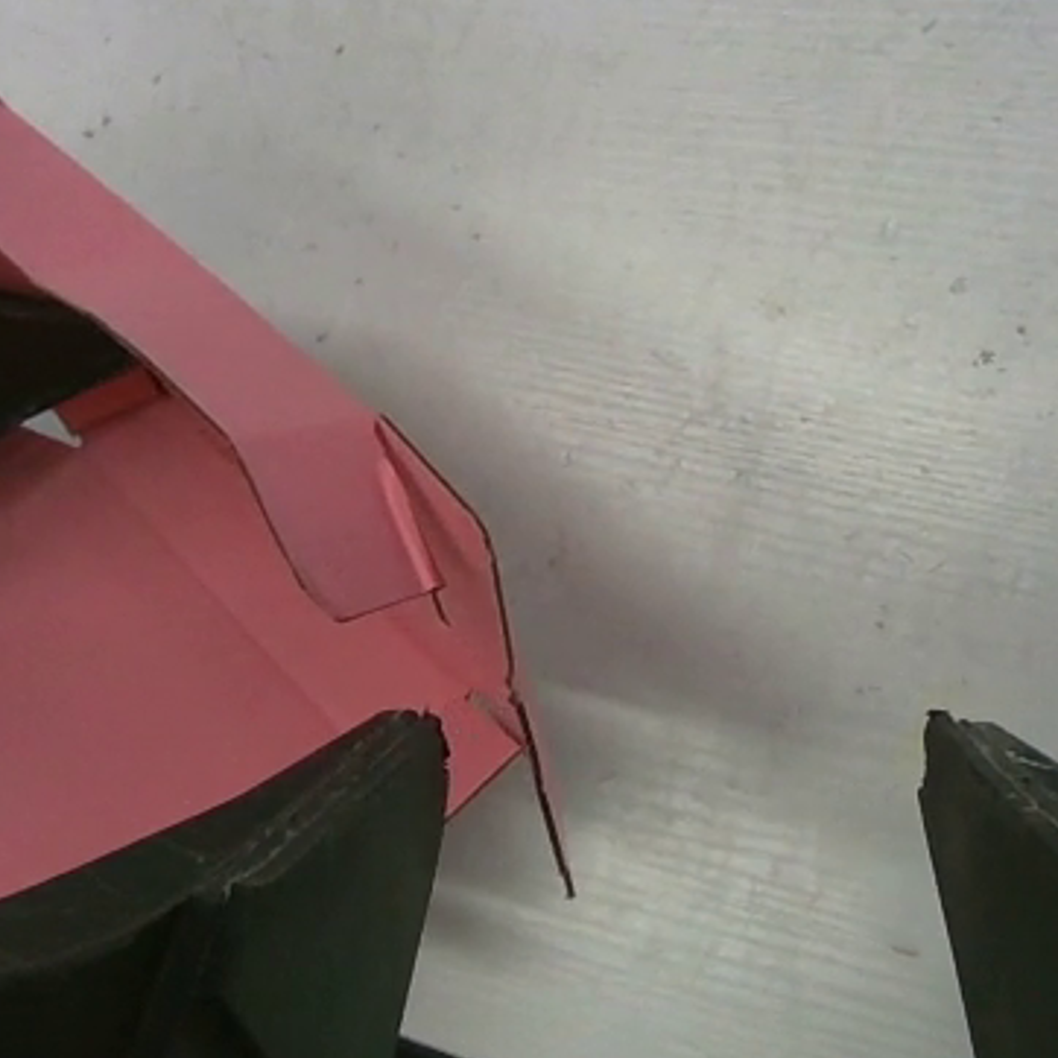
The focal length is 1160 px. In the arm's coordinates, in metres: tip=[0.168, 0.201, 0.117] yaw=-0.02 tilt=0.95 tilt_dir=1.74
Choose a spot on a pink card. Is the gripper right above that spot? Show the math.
Pink card: at (77, 647)
Going straight down, the gripper lands at: (800, 655)
Error right in the image ≈ -0.144 m
Error up in the image ≈ 0.002 m
Image right, in the arm's axes = (cos(yaw), sin(yaw)) = (cos(-0.02), sin(-0.02)) = (1.000, -0.020)
Image up, in the arm's axes = (-sin(yaw), cos(yaw)) = (0.020, 1.000)
Move = error right · image right + error up · image up = -0.144 · (1.000, -0.020) + 0.002 · (0.020, 1.000) = (-0.144, 0.005) m
New position = tip + move = (0.168, 0.201) + (-0.144, 0.005) = (0.024, 0.206) m
Distance to move = √((-0.144)² + 0.005²) = 0.144 m
Lined up (within 0.02 m)? 0.144 ≥ 0.02, so no
